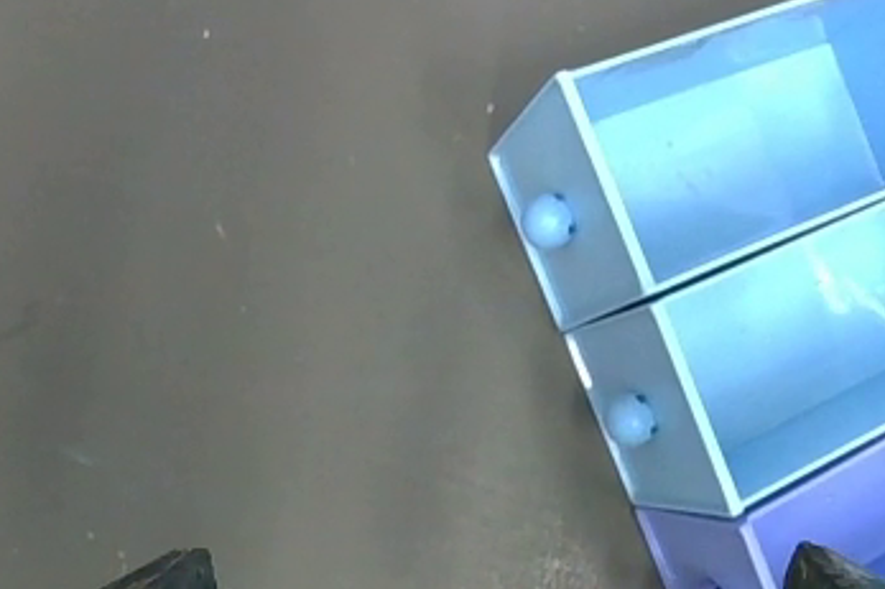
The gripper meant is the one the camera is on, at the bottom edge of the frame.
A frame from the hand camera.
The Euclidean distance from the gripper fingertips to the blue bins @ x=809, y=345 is 0.305 meters.
